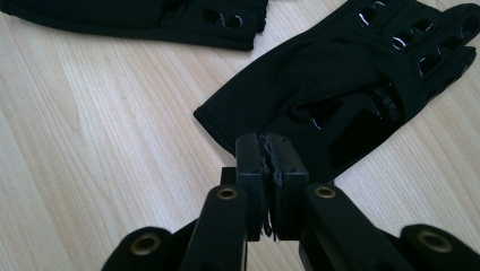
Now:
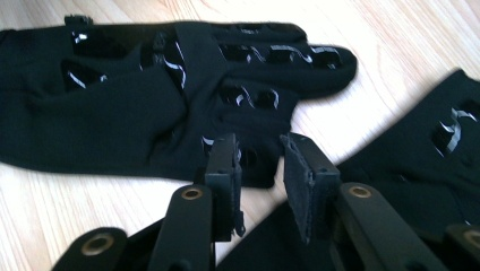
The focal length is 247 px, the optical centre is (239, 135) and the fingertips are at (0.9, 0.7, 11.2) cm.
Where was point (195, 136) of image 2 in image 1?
[195, 6]
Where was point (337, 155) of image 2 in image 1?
[296, 30]
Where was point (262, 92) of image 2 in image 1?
out of view
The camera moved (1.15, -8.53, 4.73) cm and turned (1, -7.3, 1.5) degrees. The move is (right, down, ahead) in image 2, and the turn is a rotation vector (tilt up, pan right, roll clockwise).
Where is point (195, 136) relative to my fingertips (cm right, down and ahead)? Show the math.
Same point in image 1: (195, 6)
Lens distortion: small
With the camera's turn undone = (195, 6) rotated by (-1, 7.3, -1.5) degrees = (224, 14)
Shift in y = 14 − 136 = -122 px
Pixels from centre = 14 − 135 = -121 px
Depth = (focal length × move down − pixels from centre × move ahead) / shift = (247 × (-8.53) − (-121) × 4.73) / (-122) = (-2106.91 − (-572.33)) / (-122) = -1534.58 / (-122) = 12.6 cm
Right of the camera = (x − centre x) × depth / focal length = (195 − 239) × 12.6 / 247 = -2.2 cm
Down from the camera = (y − centre y) × depth / focal length = (136 − 135) × 12.6 / 247 = 0.1 cm
Offset = (right, down, depth) − fingertips = (-2.2, 0.1, 12.6) − (0.9, 0.7, 11.2) = (-3.1, -0.6, 1.4) cm
Is that point where the fingertips would close? no
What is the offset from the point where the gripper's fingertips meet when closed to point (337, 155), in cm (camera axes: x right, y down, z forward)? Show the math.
Same point in image 1: (296, 30)
Lens distortion: small
With the camera's turn undone = (296, 30) rotated by (-1, 7.3, -1.5) degrees = (327, 29)
Shift in y = 29 − 155 = -126 px
Pixels from centre = 29 − 135 = -106 px
Depth = (focal length × move down − pixels from centre × move ahead) / shift = (247 × (-8.53) − (-106) × 4.73) / (-126) = (-2106.91 − (-501.38)) / (-126) = -1605.53 / (-126) = 12.7 cm
Right of the camera = (x − centre x) × depth / focal length = (337 − 239) × 12.7 / 247 = 5.0 cm
Down from the camera = (y − centre y) × depth / focal length = (155 − 135) × 12.7 / 247 = 1.0 cm
Offset = (right, down, depth) − fingertips = (5.0, 1.0, 12.7) − (0.9, 0.7, 11.2) = (4.1, 0.3, 1.5) cm
Is that point where the fingertips would close? maybe
